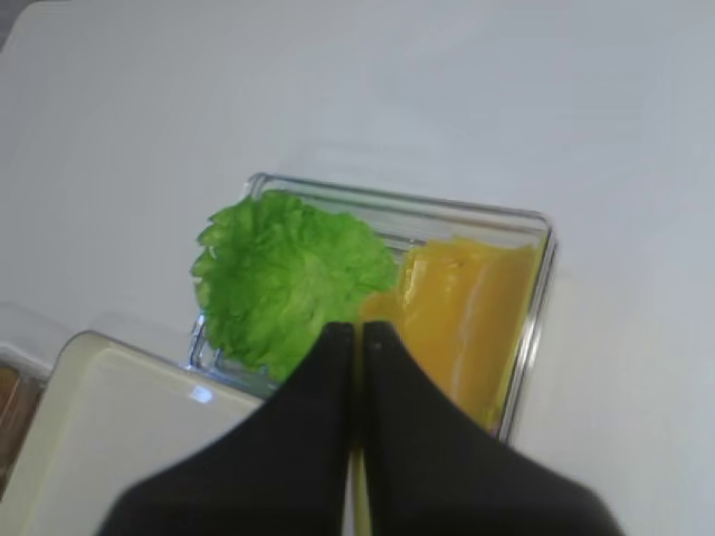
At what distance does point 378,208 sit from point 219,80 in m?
0.260

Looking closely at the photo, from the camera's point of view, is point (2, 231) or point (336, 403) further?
point (2, 231)

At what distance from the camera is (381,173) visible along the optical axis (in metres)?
0.407

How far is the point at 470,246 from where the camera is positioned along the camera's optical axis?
0.327 m

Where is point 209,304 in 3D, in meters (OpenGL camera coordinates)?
(-0.091, -0.032, -0.328)

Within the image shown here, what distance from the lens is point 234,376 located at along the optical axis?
0.346 m

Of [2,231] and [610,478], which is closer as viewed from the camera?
[610,478]

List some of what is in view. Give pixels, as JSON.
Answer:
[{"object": "clear container", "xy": [525, 336]}]

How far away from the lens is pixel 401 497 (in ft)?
0.176

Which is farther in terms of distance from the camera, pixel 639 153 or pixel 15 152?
pixel 15 152

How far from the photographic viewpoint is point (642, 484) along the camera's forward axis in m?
0.282

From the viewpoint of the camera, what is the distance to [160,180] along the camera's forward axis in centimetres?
50.5

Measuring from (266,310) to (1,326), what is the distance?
333mm

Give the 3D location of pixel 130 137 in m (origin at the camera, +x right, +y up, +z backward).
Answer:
(-0.227, 0.112, -0.542)

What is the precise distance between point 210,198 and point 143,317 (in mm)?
115

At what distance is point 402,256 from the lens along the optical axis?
1.139ft

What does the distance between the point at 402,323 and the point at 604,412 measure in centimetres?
12.0

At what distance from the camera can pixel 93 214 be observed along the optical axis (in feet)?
1.732
